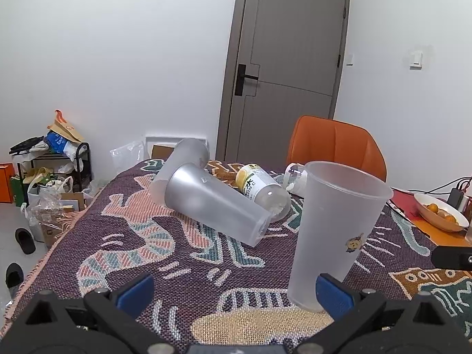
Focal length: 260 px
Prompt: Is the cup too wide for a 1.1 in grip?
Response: Yes.

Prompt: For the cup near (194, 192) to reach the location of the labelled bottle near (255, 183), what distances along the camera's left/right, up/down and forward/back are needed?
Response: 3.6 in to the right; 0.9 in up; 2.8 in forward.

